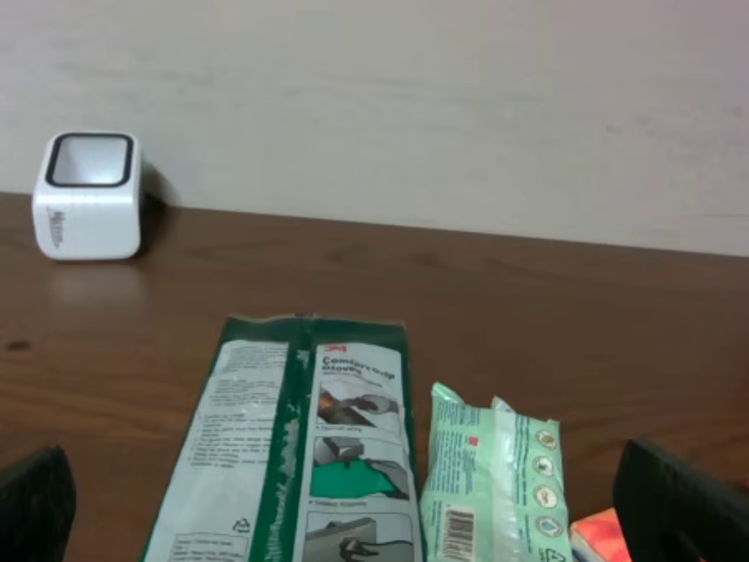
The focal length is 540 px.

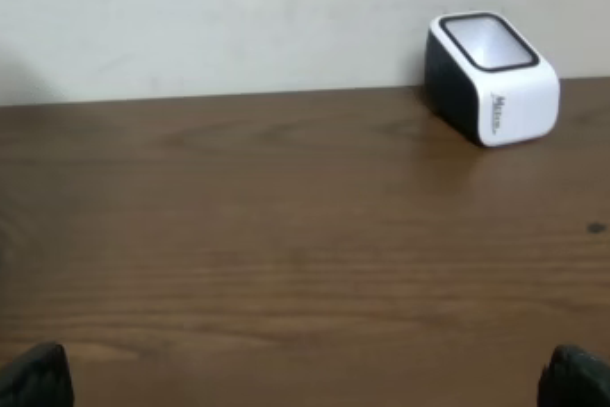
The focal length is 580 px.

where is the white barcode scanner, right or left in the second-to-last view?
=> left
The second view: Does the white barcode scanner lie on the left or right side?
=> right
